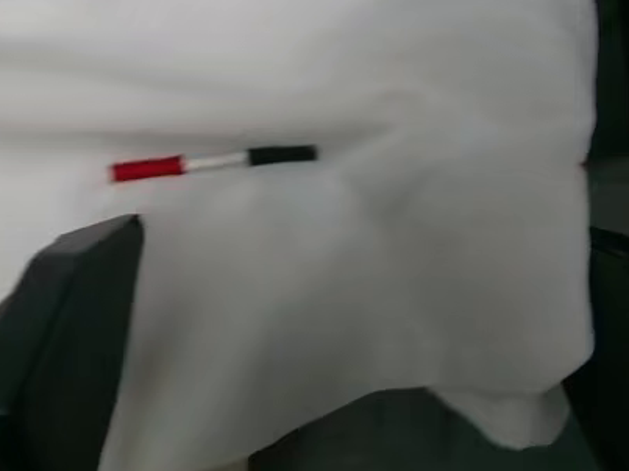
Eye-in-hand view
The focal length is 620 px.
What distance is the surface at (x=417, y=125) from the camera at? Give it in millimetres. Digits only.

94

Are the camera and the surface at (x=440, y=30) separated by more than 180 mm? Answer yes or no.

No.

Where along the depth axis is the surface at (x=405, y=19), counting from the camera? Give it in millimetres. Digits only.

96

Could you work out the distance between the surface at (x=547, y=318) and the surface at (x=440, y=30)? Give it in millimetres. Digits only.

46

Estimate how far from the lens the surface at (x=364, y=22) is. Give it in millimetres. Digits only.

98

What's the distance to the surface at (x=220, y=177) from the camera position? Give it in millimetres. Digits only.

104

